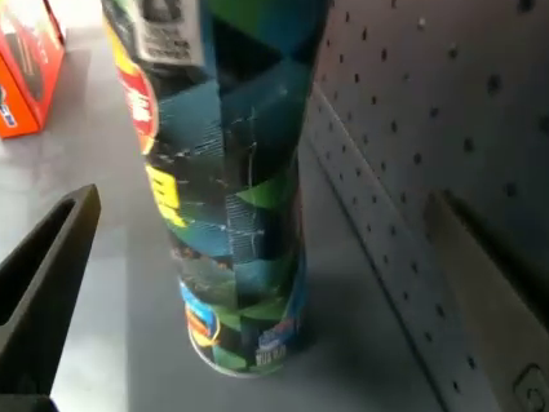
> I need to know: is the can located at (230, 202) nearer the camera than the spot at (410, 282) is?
yes
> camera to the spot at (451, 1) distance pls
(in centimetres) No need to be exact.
17 cm
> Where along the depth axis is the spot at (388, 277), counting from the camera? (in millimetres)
274 mm
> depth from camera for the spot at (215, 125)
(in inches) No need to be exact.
4 in
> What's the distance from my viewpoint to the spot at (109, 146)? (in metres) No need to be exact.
0.37 m
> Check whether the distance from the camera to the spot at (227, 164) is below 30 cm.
yes
